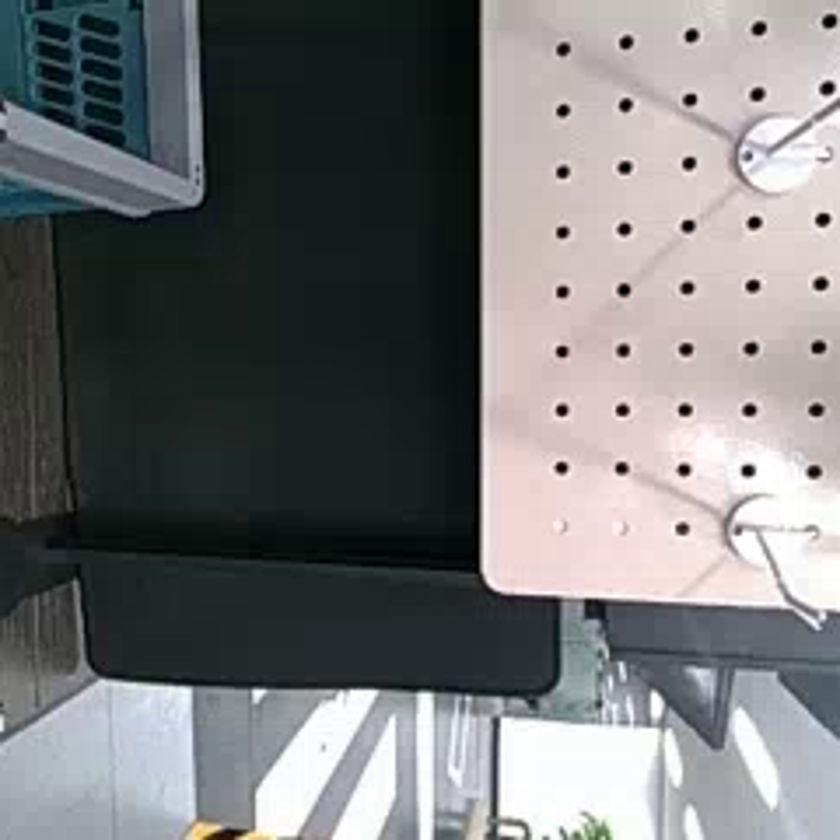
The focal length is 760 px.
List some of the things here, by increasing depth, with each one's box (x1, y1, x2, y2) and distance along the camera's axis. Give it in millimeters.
1. metal pegboard hook: [728, 497, 826, 630], 342 mm
2. black panel: [56, 0, 556, 693], 430 mm

